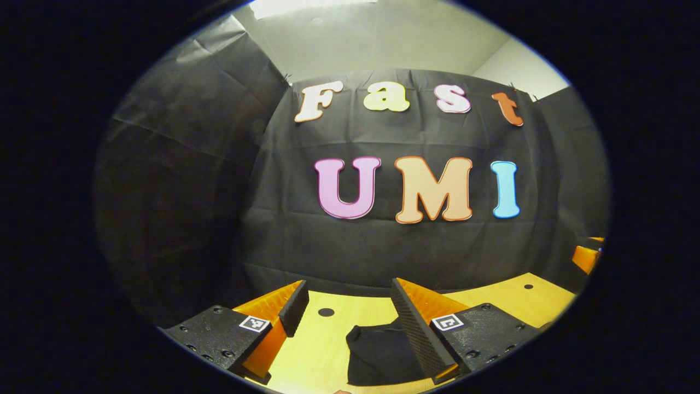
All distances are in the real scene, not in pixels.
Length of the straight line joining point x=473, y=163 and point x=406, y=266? 56.7 cm
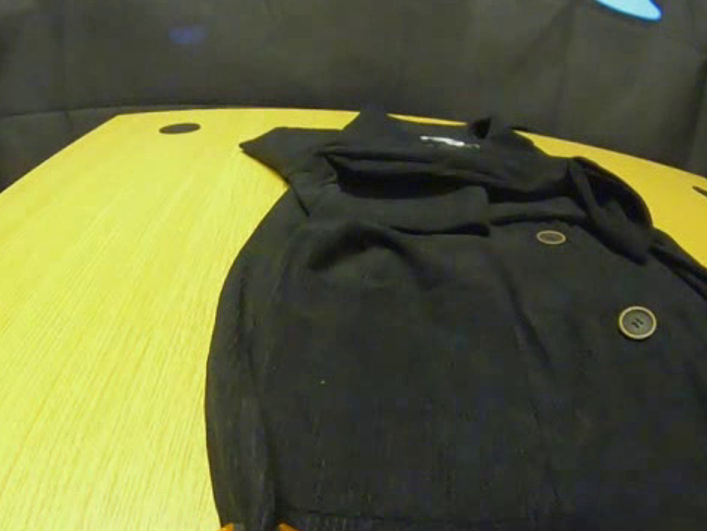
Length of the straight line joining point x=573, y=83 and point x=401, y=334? 82.7 cm
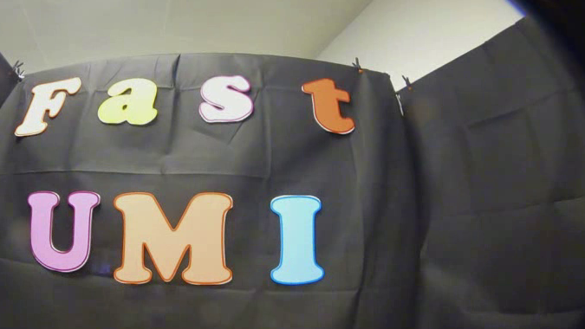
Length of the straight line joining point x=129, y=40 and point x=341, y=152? 204.1 cm
